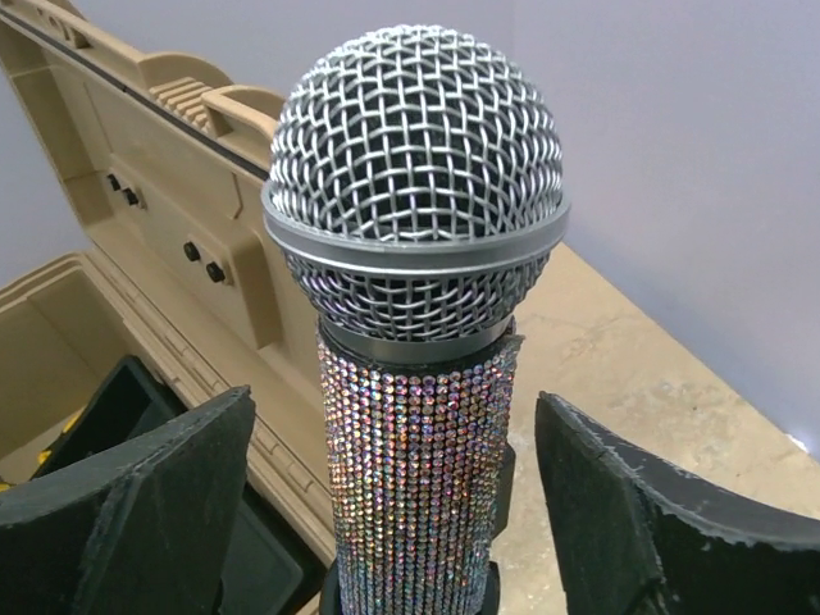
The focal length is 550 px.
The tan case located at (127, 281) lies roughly 0.436 m from the fingertips.
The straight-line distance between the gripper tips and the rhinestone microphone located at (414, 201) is 0.077 m.
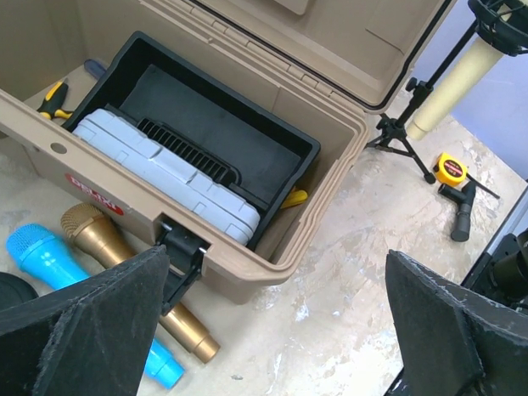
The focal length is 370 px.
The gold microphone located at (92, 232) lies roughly 0.341 m from the fingertips.
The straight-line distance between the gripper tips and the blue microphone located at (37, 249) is 0.349 m.
